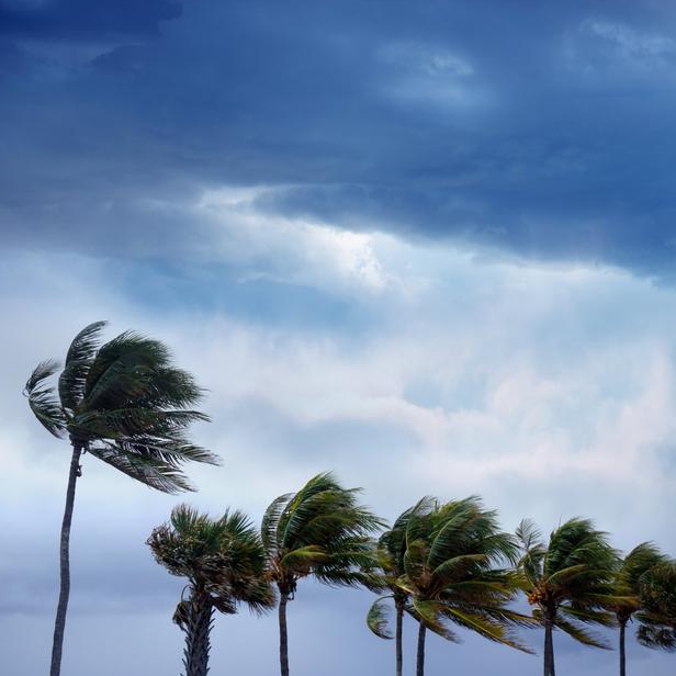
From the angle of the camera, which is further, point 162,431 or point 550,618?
point 550,618

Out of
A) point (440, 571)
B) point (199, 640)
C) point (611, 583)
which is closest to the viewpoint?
point (199, 640)

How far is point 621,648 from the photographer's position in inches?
2910

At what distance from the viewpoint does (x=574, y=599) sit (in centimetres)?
6282

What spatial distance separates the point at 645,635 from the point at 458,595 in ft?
78.8

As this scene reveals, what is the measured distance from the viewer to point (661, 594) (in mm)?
62397

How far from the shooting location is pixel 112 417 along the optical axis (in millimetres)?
47976

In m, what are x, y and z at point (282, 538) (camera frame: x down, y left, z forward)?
(9.11, 2.52, 50.45)

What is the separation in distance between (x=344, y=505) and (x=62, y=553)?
12806mm

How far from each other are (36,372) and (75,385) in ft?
5.73

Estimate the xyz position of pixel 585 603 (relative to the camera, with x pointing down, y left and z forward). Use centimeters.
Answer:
(1494, -1395, 6245)

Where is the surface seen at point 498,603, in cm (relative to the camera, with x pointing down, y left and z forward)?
(1308, -793, 5466)

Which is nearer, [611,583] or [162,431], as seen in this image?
[162,431]

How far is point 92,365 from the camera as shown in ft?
161

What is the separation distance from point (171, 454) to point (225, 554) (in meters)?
5.57

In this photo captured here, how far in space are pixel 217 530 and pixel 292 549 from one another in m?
5.14

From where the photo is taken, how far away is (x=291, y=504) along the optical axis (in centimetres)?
5117

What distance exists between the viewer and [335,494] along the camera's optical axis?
168 ft

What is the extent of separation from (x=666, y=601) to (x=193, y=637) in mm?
29660

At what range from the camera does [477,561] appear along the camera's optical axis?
177 feet

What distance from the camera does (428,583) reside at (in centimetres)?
5455

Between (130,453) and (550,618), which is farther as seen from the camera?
(550,618)

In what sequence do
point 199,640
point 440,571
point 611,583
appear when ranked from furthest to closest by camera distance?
point 611,583 → point 440,571 → point 199,640
